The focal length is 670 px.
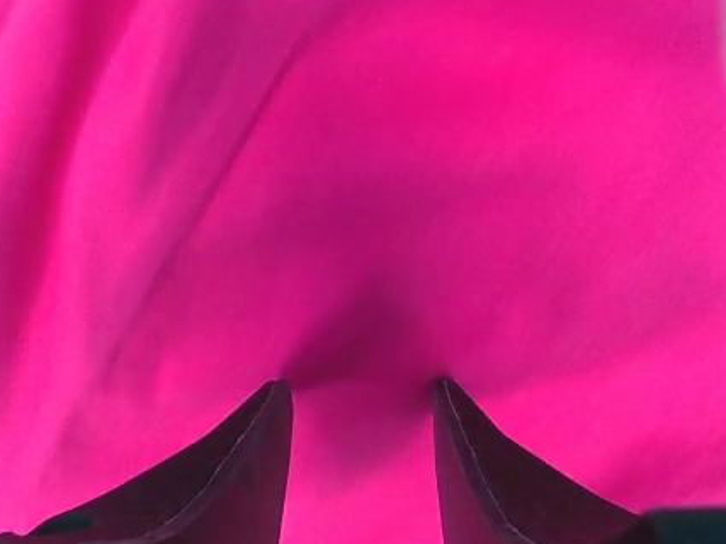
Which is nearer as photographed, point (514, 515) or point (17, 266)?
point (514, 515)

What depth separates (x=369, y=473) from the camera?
17.3 cm

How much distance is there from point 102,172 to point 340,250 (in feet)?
0.169

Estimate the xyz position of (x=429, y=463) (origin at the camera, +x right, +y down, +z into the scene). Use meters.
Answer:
(0.017, 0.050, 0.173)

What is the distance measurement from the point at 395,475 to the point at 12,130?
0.119 meters

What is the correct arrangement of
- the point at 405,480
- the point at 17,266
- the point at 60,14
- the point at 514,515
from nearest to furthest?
the point at 514,515 → the point at 60,14 → the point at 17,266 → the point at 405,480

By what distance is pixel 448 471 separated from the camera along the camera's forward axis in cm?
11.4

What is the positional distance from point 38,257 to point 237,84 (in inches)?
2.38

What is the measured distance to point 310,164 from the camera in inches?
5.59

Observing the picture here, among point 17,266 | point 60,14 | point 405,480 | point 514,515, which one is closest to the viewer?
point 514,515

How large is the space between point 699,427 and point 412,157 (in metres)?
0.103

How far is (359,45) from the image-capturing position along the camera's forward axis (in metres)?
0.134

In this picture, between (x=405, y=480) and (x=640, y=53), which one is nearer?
(x=640, y=53)

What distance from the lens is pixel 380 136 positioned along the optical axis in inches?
5.49

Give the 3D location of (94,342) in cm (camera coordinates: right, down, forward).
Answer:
(-6.3, 1.7, 15.8)

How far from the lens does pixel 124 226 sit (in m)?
0.145

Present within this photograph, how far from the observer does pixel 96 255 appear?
147mm

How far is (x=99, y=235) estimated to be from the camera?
0.145 metres

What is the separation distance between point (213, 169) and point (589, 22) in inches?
3.21

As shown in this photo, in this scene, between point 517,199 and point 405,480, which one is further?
point 405,480

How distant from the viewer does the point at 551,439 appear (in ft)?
0.544

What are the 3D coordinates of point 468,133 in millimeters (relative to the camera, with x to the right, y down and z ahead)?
(22, -29, 139)

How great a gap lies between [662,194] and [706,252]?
0.059 ft
